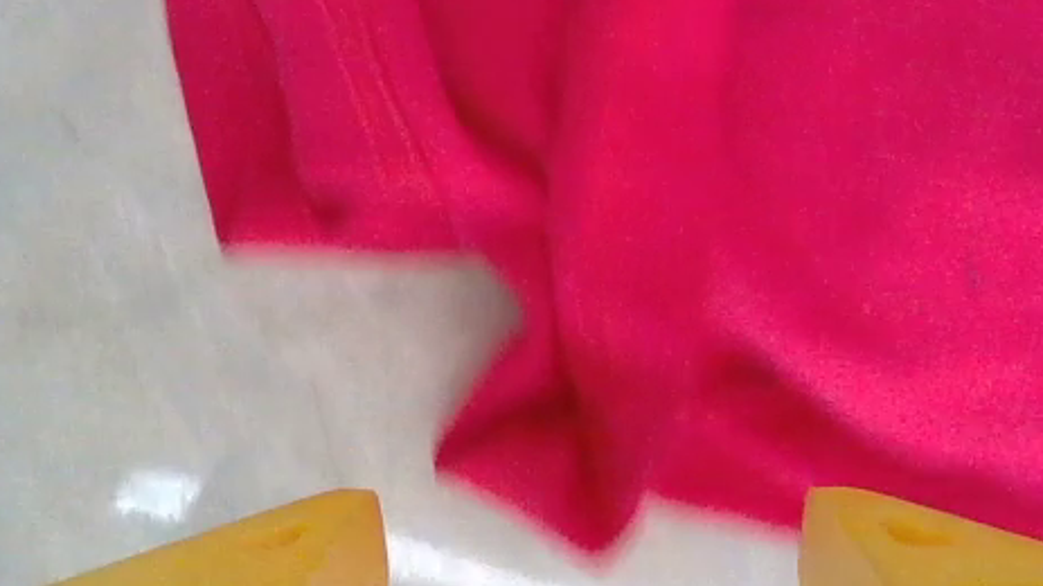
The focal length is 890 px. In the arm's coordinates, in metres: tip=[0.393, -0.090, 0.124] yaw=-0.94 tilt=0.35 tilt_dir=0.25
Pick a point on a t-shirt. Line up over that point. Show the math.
T-shirt: at (780, 86)
Going straight down, the gripper lands at: (532, 323)
Gap right in the image ~ 0.049 m
Gap up in the image ~ 0.046 m
Image right, in the arm's axes = (cos(yaw), sin(yaw)) = (cos(-0.94), sin(-0.94)) = (0.590, -0.808)
Image up, in the arm's axes = (-sin(yaw), cos(yaw)) = (0.808, 0.590)
Move = gap right * image right + gap up * image up = 0.049 * (0.590, -0.808) + 0.046 * (0.808, 0.590) = (0.066, -0.012) m
New position = tip + move = (0.393, -0.090) + (0.066, -0.012) = (0.459, -0.102) m
Distance to move = sqrt(0.066**2 + (-0.012)**2) = 0.067 m
Lined up before the move (within 0.02 m)? 0.067 >= 0.02, so no
